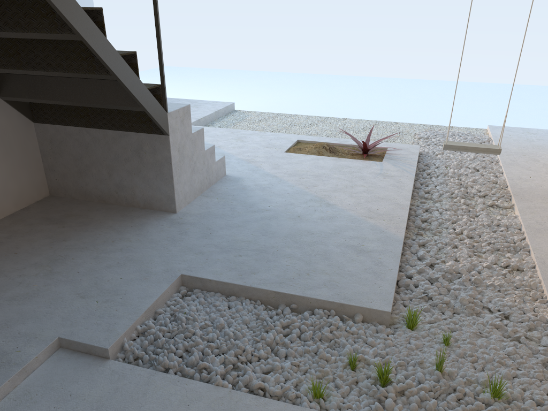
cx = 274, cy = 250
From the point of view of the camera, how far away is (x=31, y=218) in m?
3.42

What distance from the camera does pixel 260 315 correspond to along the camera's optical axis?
99.0 inches

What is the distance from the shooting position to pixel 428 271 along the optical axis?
2877mm

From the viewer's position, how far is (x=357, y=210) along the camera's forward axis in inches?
142

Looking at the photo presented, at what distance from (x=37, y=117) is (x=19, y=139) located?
21cm

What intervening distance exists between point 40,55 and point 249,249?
164 cm

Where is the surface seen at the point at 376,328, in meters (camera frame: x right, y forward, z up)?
(0.52, 2.41, -0.40)

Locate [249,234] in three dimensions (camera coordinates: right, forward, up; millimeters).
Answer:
(-165, 3207, 105)

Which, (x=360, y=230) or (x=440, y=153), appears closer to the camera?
(x=360, y=230)

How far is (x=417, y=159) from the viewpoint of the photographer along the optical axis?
4773 millimetres

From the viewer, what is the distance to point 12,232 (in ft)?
10.5

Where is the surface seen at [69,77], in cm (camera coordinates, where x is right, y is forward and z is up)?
(-130, 300, 110)

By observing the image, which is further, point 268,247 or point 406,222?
point 406,222

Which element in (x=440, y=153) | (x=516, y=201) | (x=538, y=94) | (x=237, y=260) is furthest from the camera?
(x=538, y=94)

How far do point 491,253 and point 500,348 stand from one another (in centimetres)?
112

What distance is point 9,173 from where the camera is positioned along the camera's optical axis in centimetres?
341

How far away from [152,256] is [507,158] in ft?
13.2

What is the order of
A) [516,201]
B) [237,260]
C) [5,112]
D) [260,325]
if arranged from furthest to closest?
[516,201] > [5,112] > [237,260] > [260,325]

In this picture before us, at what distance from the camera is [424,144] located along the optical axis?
560cm

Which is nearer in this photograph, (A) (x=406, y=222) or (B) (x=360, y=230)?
(B) (x=360, y=230)

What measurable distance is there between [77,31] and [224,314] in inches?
61.8

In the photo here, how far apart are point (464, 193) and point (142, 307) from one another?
3.03 meters

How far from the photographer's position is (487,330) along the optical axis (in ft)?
7.90
